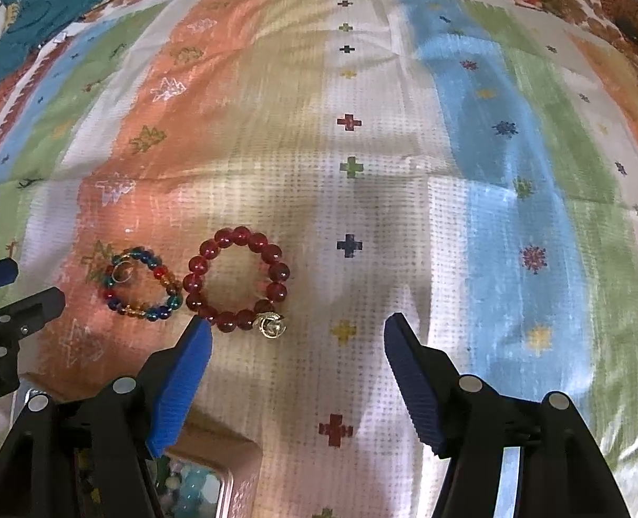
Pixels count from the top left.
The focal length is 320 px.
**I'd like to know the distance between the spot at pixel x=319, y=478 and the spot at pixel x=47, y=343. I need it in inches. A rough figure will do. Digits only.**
9

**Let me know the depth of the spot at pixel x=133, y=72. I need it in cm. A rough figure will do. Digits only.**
30

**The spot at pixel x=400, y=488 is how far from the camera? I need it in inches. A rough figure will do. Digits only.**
6

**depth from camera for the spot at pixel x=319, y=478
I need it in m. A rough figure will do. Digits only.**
0.15

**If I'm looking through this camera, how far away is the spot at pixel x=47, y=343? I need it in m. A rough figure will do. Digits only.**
0.18

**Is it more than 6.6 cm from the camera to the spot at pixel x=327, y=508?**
yes

